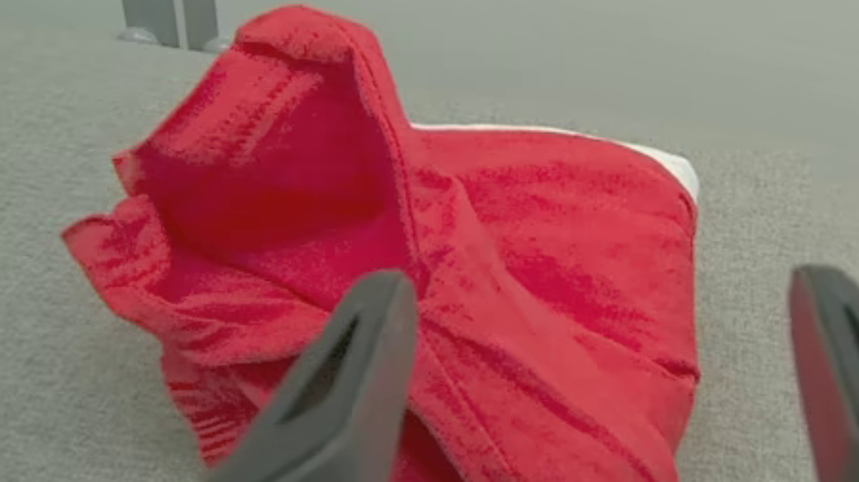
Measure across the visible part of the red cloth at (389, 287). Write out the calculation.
Actual span ≈ 14.8 cm
Edge pixels: (138, 145), (674, 449)
Span in pixels = √((674 - 138)² + (449 - 145)²) = 616 px
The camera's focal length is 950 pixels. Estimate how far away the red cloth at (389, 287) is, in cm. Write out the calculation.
Depth = focal length × actual span / span in pixels = 950 × 14.8 / 616 = 22.8 cm
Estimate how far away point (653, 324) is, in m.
0.26
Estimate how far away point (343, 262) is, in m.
0.24
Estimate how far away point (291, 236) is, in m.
0.24
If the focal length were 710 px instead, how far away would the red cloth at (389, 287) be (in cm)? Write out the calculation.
Depth = focal length × actual span / span in pixels = 710 × 14.8 / 616 = 17.1 cm
